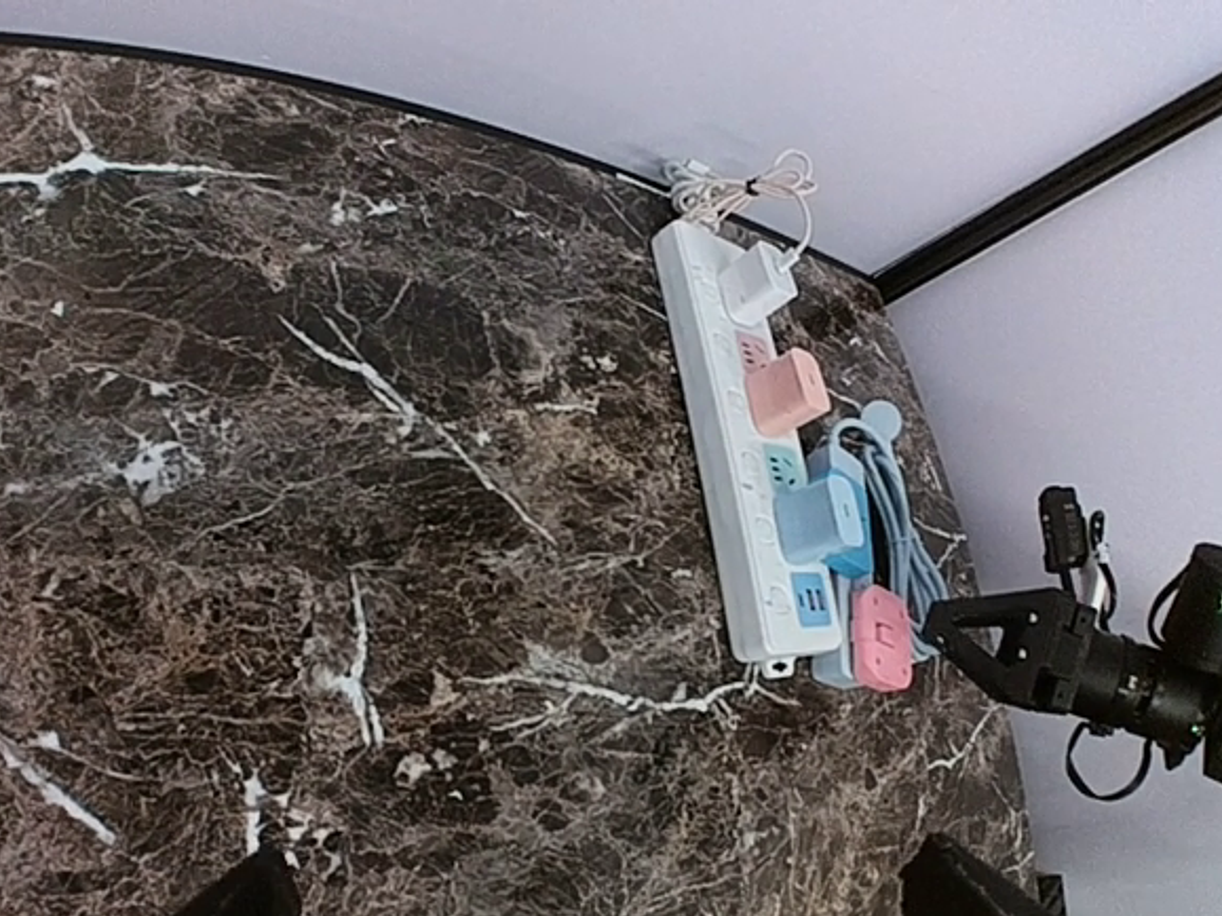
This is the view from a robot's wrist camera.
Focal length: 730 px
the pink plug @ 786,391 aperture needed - 1.9 inches.
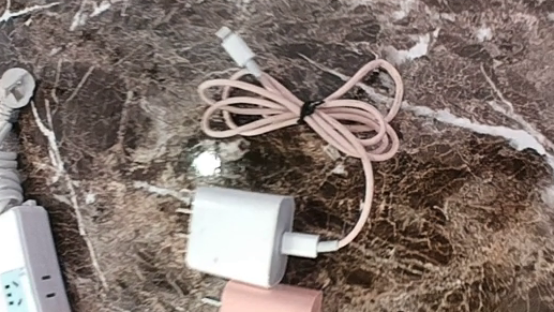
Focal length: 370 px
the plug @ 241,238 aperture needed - 1.6 inches.
